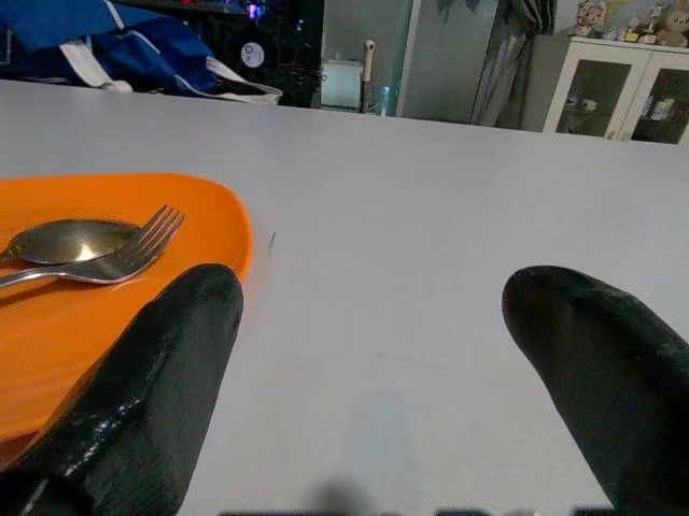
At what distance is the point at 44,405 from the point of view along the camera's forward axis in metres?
0.136

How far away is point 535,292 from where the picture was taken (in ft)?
0.300

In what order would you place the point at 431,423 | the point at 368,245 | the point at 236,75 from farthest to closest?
1. the point at 236,75
2. the point at 368,245
3. the point at 431,423

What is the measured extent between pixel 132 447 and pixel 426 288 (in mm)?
188

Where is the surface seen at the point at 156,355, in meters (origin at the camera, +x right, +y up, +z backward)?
(-0.028, -0.015, -0.065)

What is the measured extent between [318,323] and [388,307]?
0.037 metres

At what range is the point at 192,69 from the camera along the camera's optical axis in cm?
76.1

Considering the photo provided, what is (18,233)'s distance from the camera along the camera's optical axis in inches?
8.68

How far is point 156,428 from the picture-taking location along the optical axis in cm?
6.3

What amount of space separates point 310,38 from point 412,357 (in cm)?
103.2

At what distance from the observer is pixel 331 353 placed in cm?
18.0

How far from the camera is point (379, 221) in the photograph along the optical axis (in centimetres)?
30.2

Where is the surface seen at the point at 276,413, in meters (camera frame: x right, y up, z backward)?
(-0.024, -0.054, -0.151)

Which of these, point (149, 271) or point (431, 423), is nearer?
point (431, 423)

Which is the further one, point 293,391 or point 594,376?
point 293,391

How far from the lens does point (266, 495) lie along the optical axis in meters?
0.125

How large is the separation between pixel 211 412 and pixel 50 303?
141mm

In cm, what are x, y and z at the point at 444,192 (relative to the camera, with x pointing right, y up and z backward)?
(8.4, 5.4, -37.4)

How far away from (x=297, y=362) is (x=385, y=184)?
23.5 cm

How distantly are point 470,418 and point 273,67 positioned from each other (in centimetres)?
86.8

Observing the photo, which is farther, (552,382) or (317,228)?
(317,228)

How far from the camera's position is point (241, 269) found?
0.703ft

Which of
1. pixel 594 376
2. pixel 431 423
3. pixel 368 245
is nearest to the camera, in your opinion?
pixel 594 376
